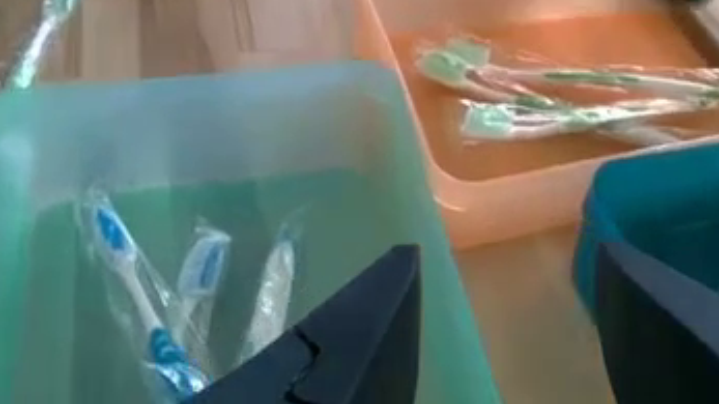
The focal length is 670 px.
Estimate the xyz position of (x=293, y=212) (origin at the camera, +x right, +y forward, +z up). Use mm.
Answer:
(-32, 353, -5)

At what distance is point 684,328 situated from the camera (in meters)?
0.070

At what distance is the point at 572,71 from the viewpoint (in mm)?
407

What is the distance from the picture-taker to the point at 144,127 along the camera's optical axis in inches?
13.19

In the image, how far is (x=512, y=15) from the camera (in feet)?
1.465

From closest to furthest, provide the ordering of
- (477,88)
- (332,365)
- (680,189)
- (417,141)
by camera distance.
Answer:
(332,365) → (417,141) → (680,189) → (477,88)

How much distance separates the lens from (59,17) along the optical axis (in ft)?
1.385

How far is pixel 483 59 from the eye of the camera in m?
0.412

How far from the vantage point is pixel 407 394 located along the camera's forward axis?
0.296 ft

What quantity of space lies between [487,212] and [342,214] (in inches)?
3.10

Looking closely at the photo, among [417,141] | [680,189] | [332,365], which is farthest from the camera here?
[680,189]

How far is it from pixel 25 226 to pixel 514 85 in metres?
0.269

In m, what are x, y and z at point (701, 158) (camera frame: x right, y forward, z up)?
(0.170, 0.313, 0.021)

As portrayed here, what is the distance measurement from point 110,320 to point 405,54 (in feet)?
0.746

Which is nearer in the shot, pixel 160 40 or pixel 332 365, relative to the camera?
pixel 332 365

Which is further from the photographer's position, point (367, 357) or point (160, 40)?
point (160, 40)

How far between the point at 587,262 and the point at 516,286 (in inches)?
1.53

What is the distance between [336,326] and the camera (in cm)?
7.7

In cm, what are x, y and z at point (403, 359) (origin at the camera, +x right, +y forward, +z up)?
(0.6, 8.7, -2.0)

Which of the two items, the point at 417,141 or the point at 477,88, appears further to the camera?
the point at 477,88

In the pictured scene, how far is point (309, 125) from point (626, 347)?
0.894ft

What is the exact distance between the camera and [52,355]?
0.305m

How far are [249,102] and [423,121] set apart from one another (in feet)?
0.364
